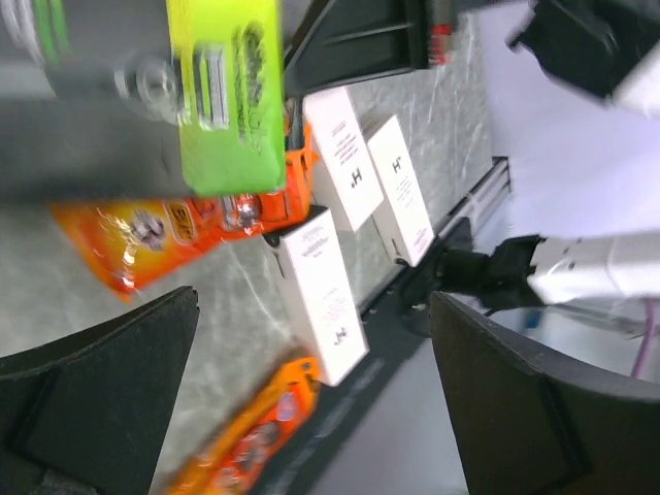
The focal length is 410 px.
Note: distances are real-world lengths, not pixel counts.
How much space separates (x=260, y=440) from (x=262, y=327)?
95mm

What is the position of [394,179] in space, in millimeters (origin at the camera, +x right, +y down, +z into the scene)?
(68, -73, 419)

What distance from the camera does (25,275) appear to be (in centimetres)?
22.4

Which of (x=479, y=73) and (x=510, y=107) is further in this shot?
(x=510, y=107)

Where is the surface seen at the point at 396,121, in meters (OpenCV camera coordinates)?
(0.069, -0.132, 0.412)

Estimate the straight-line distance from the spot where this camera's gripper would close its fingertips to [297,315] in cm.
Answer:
22.2

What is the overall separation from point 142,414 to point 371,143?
32.8cm

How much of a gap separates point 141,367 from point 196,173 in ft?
0.372

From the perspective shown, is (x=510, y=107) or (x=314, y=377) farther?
(x=510, y=107)

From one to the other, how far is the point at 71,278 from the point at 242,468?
0.200 metres

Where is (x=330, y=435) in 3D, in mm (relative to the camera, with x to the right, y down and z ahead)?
(2, 205, 443)

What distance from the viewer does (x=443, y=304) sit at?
13.2 centimetres

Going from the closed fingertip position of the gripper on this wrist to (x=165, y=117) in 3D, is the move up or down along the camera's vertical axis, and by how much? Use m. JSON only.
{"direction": "up", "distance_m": 0.078}

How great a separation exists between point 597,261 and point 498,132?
0.388m

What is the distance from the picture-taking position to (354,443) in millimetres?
481

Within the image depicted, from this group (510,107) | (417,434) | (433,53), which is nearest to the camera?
(433,53)

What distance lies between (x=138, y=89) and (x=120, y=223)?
0.319ft

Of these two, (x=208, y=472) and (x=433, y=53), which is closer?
(x=433, y=53)

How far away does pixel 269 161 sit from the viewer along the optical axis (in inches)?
7.97

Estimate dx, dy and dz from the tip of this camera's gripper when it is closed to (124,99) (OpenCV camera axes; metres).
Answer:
(-0.083, -0.083, 0.025)

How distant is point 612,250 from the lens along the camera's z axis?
40.0 cm

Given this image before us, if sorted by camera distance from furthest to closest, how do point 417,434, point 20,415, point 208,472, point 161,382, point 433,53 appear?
point 417,434 > point 208,472 > point 433,53 > point 161,382 > point 20,415

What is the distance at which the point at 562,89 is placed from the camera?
24.37 inches

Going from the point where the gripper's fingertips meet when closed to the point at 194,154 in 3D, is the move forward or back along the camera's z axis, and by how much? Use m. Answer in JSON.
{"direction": "forward", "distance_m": 0.042}

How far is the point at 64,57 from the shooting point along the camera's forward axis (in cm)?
16.2

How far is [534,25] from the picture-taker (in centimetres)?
24.7

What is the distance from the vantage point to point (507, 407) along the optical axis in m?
0.084
